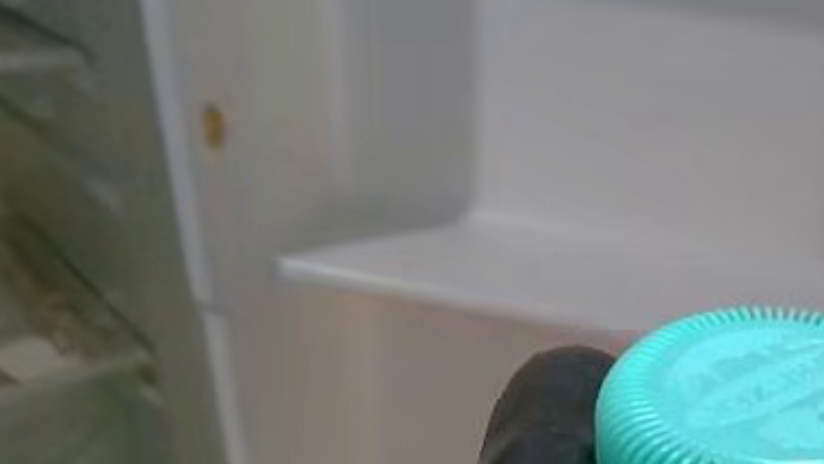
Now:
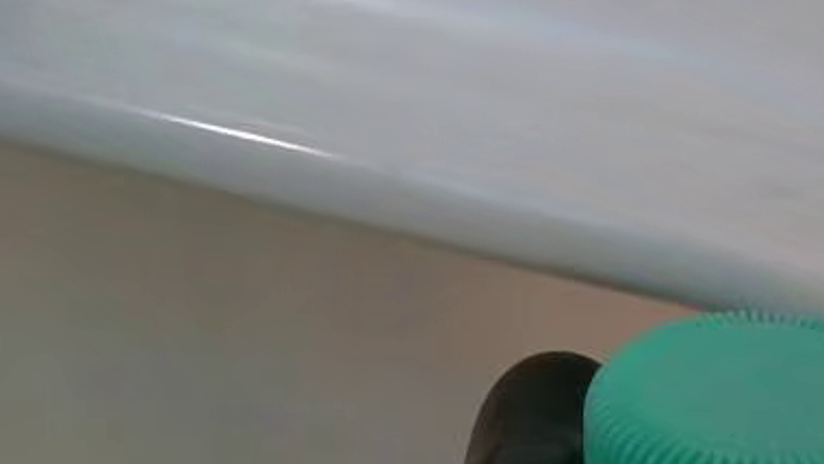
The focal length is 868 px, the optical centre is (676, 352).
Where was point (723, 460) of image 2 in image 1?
moved
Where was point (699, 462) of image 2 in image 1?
moved
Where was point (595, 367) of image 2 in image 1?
on the gripper
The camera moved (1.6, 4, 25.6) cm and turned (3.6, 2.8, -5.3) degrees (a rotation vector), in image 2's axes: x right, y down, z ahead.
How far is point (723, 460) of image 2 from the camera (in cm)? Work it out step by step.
Same point in image 1: it moved, so can't triangulate
Depth ≈ 6.5 cm
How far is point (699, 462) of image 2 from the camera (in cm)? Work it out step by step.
Same point in image 1: it moved, so can't triangulate
Depth ≈ 6.5 cm
